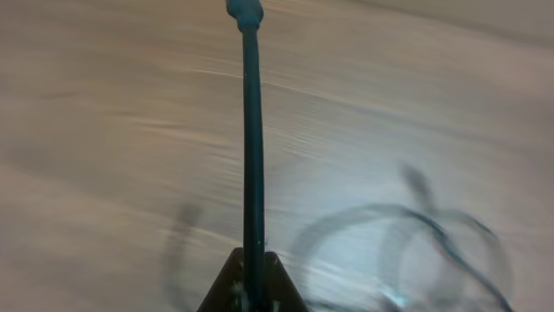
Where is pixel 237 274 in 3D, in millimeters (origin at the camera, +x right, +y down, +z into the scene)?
(-9, 27, 79)

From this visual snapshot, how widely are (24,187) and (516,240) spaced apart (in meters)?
0.63

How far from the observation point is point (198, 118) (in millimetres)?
471

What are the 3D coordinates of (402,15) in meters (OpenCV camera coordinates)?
(0.185, -0.207, 0.516)

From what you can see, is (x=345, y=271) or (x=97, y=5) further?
(x=97, y=5)

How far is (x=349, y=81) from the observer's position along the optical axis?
0.49 metres

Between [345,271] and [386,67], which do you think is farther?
[386,67]

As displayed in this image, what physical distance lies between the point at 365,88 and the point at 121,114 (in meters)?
0.34

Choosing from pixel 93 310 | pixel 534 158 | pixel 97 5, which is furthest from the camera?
pixel 97 5

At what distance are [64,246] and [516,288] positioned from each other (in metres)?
0.55

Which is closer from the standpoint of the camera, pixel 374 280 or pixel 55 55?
pixel 374 280

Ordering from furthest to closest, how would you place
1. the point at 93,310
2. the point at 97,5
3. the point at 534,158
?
the point at 97,5, the point at 534,158, the point at 93,310

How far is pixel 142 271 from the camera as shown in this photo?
1.383 ft

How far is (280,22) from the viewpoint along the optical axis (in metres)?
0.51

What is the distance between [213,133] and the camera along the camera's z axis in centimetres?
46.6

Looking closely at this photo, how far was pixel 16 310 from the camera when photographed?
40.8 cm

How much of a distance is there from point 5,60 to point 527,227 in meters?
0.75

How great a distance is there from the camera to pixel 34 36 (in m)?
0.50

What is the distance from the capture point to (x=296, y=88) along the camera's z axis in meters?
0.48

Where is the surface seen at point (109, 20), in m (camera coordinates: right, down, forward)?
(-0.254, -0.204, 0.508)

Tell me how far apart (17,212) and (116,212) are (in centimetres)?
13.1

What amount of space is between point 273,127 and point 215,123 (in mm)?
79

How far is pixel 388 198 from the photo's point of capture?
17.66 inches
